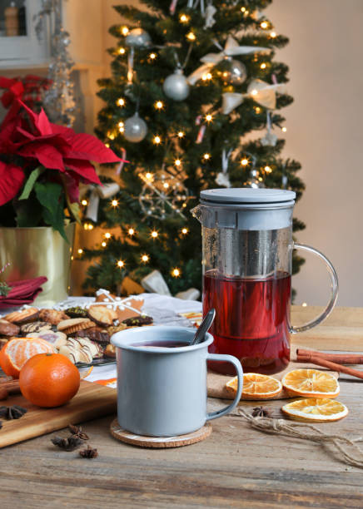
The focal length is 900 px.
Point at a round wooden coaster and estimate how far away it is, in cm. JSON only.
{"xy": [159, 440], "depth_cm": 75.9}
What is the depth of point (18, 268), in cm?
125.1
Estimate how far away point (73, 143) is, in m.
1.270
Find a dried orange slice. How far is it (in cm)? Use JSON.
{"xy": [315, 410], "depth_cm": 82.2}
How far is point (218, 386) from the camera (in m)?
0.878
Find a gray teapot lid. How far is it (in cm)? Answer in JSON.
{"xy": [246, 195], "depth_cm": 88.5}
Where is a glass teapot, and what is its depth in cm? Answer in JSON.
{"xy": [251, 274], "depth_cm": 91.0}
